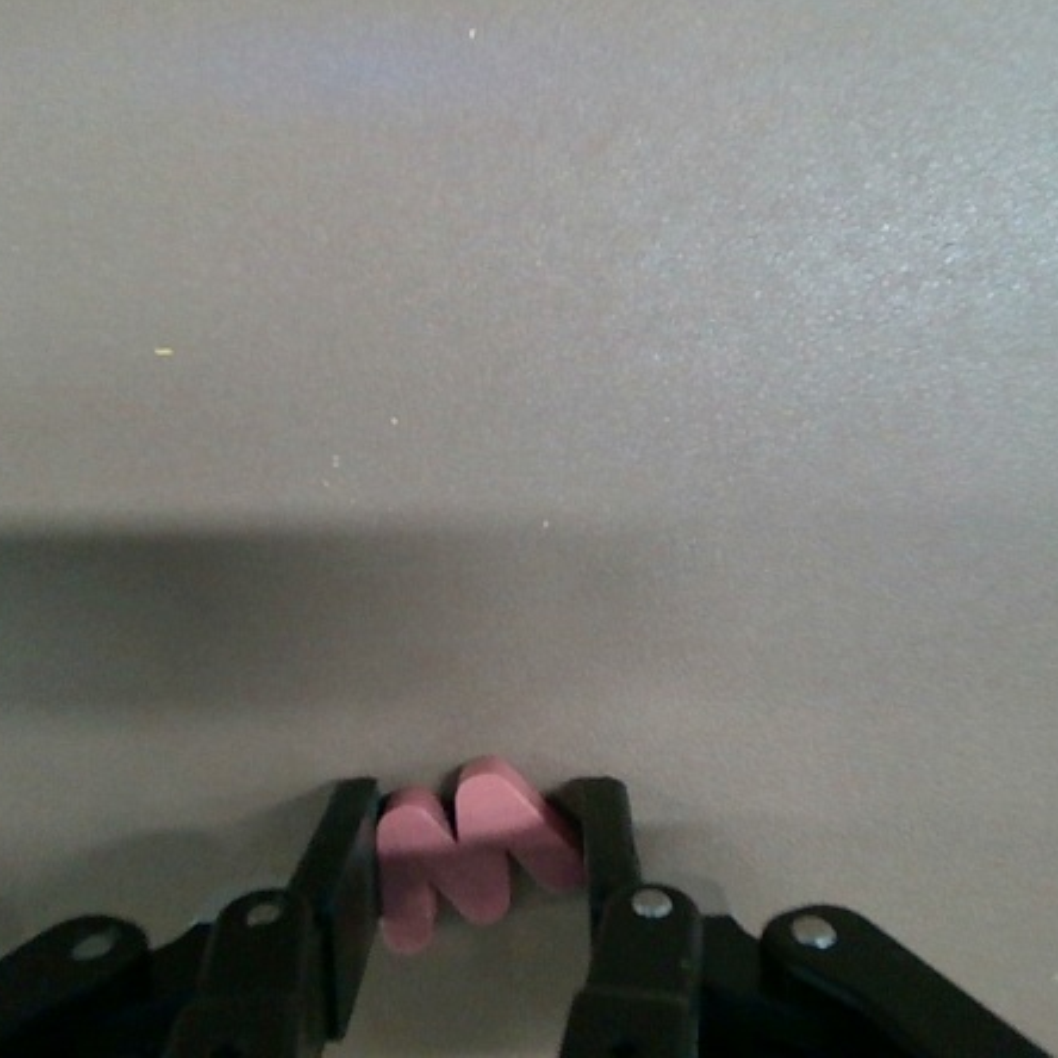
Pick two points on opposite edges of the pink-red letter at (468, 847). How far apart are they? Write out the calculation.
True size ≈ 3.1 cm
Edge pixels: (380, 883), (557, 811)
Apparent size = sqrt((557 - 380)^2 + (883 - 811)^2) = 191 px
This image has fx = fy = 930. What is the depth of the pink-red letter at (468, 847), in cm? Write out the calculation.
Distance = focal length * true size / apparent size = 930 * 3.1 / 191 = 15.1 cm
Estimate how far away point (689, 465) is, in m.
0.154
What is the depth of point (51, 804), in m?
0.159
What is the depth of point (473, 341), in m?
0.153
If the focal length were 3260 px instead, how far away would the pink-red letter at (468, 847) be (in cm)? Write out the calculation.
Distance = focal length * true size / apparent size = 3260 * 3.1 / 191 = 52.9 cm
